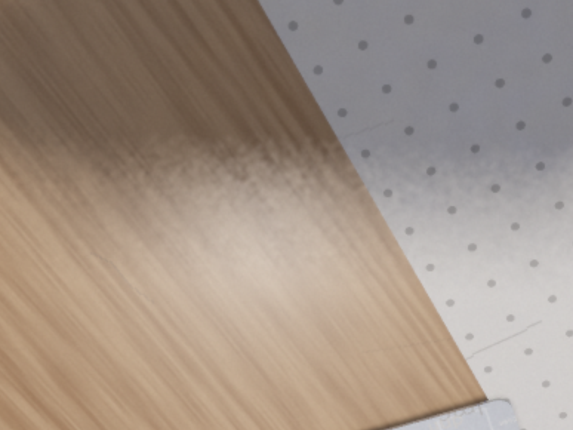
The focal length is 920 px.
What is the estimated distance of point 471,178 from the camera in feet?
0.59

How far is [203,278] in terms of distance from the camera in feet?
0.63

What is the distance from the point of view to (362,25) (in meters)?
0.17

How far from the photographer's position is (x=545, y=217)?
7.21 inches

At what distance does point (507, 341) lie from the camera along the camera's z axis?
0.639 feet
